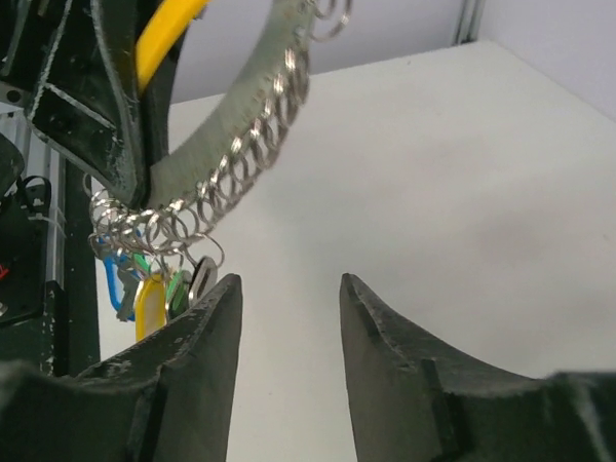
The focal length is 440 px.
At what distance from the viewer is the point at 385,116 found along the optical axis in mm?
640

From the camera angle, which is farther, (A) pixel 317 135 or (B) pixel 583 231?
(A) pixel 317 135

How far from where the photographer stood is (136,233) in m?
0.182

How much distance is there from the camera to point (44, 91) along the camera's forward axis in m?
0.202

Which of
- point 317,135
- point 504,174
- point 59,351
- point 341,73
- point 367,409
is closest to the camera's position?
point 367,409

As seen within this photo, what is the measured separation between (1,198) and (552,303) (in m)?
0.529

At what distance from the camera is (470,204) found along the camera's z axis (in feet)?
1.688

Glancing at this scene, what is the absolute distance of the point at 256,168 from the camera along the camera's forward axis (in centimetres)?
15.2

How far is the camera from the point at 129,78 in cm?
18.8

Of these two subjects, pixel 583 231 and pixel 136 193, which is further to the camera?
pixel 583 231

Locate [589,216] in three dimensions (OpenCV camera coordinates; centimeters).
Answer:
(31.5, -1.7, 49.9)

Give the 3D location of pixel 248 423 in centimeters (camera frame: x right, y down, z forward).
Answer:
(-4.7, 15.4, 34.9)

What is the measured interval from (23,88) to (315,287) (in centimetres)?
29.9

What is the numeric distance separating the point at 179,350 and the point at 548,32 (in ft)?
2.552

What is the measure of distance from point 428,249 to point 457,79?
14.60 inches

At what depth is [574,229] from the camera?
485 millimetres

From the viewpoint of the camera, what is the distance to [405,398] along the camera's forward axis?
2.42 inches

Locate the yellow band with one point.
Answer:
[169,27]
